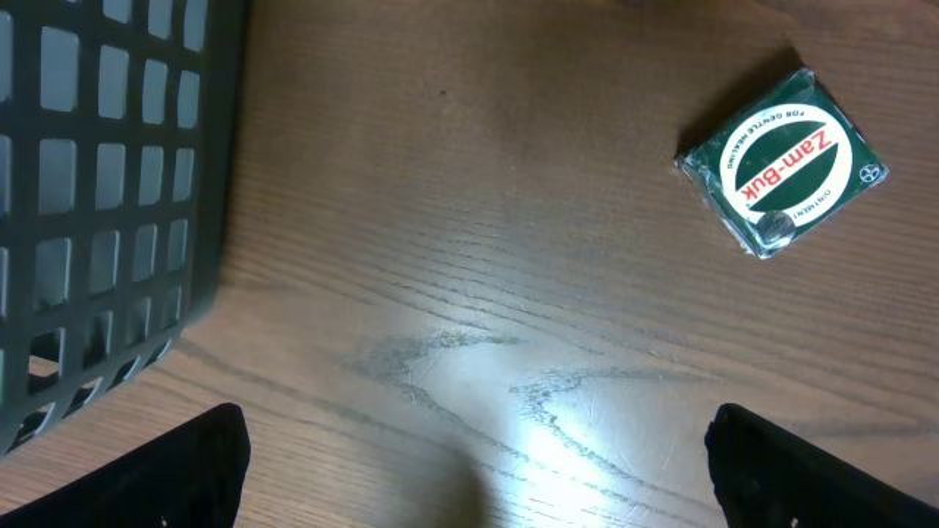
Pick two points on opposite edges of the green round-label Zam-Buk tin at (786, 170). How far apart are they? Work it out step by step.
Actual size ~ 6.1 cm
Edge pixels: (744, 113), (822, 220)
Apparent size = sqrt((822 - 744)**2 + (220 - 113)**2) = 132 px
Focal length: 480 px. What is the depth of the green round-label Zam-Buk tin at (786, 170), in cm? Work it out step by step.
Distance from the camera = focal length * actual size / apparent size = 480 * 6.1 / 132 = 22.2 cm
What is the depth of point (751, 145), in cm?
21.7
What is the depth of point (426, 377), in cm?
29.1
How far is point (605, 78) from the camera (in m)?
0.25
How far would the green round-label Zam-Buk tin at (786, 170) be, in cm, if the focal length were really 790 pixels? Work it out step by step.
Distance from the camera = focal length * actual size / apparent size = 790 * 6.1 / 132 = 36.5 cm
